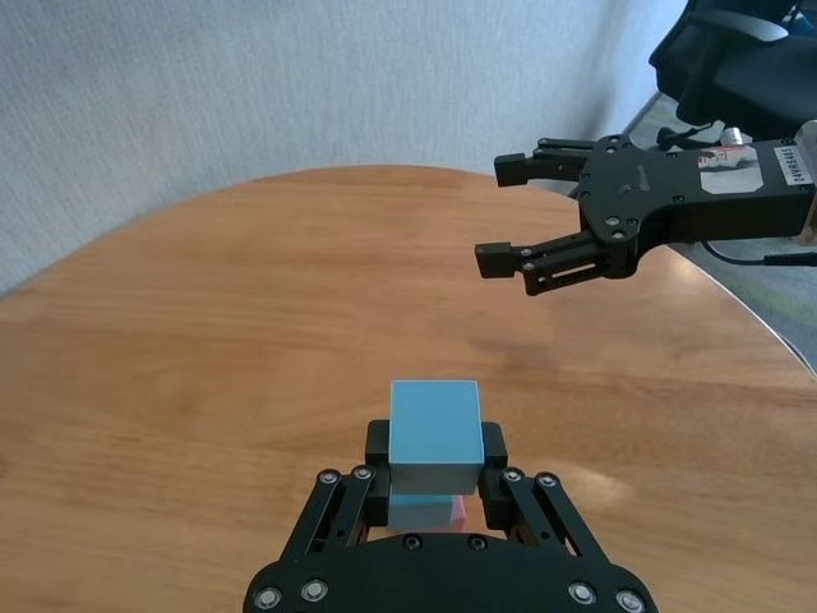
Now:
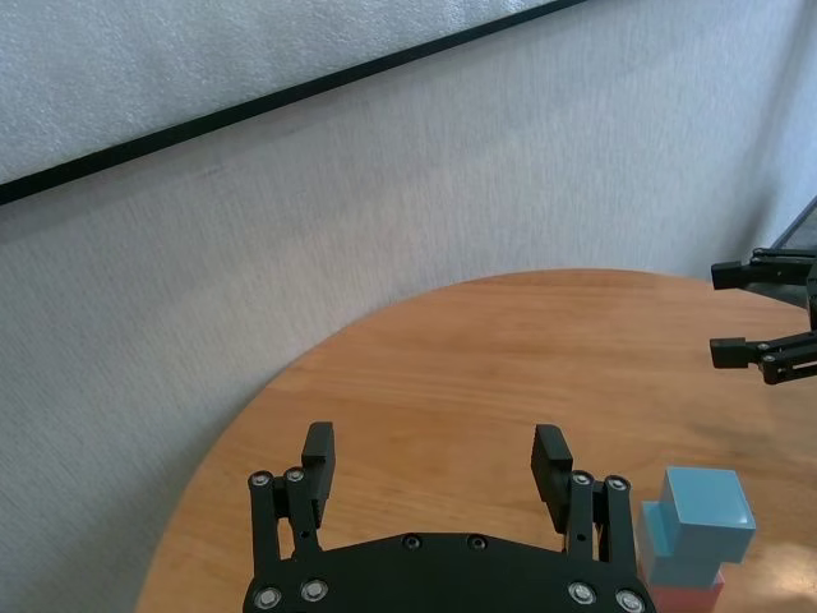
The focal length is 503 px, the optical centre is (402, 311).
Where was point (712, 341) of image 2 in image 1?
[478, 247]
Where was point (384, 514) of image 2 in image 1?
[112, 469]
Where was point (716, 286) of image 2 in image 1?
[501, 183]
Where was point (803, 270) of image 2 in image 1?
[581, 163]
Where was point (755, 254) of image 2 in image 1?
[539, 145]
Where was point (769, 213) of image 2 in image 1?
[605, 119]
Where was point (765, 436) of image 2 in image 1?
[542, 346]
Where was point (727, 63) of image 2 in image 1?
out of view
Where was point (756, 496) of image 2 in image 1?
[523, 411]
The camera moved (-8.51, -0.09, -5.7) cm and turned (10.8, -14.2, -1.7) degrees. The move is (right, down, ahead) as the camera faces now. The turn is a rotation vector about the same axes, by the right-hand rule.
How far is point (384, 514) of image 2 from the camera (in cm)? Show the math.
In image 1: (112, 469)
Lens distortion: small
Corrected for the turn = (112, 469) rotated by (-10.8, 14.2, 1.7) degrees = (240, 551)
Parallax in x = 240 - 384 = -144 px
Pixels from centre = 240 - 402 = -162 px
Depth = (focal length * move right - pixels from centre * move ahead) / parallax = (503 * (-8.51) - (-162) * (-5.7)) / (-144) = (-4280.53 - 923.4) / (-144) = -5203.93 / (-144) = 36.1 cm
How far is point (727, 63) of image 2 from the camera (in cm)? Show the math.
In image 1: out of view, so can't triangulate
Estimated depth: about 97.8 cm
